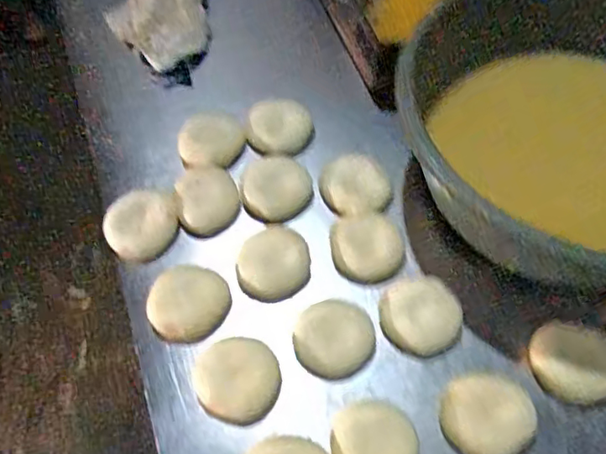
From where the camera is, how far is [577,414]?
44.1 centimetres

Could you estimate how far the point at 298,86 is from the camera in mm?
612

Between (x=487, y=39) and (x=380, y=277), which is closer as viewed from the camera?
(x=380, y=277)

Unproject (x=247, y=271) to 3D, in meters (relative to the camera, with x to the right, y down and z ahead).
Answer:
(-0.047, 0.037, 0.479)

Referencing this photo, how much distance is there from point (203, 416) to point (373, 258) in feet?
0.61

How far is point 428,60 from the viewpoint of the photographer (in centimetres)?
52.6

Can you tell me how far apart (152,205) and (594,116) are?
1.465 feet

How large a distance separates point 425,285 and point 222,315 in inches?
6.59

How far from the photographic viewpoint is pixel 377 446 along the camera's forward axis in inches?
16.16

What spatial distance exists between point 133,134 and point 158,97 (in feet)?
0.17

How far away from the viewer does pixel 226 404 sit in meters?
0.44

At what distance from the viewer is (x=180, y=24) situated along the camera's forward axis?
2.082 ft

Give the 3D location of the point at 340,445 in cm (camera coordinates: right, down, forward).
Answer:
(2.6, 15.6, 41.7)

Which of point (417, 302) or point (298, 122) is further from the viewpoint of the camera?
point (298, 122)

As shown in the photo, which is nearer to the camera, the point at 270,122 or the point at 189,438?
the point at 189,438

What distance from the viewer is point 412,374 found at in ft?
1.50

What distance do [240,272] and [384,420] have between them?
16.1 cm

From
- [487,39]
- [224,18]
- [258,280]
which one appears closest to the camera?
[258,280]

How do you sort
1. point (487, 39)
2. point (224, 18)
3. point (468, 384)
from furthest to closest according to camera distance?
1. point (224, 18)
2. point (487, 39)
3. point (468, 384)

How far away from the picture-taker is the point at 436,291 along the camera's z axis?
1.504ft

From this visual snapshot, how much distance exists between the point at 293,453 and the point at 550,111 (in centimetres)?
41.4

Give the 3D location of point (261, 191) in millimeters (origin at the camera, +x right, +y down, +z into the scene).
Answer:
(-39, -33, 525)

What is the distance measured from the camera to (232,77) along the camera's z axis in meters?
0.62
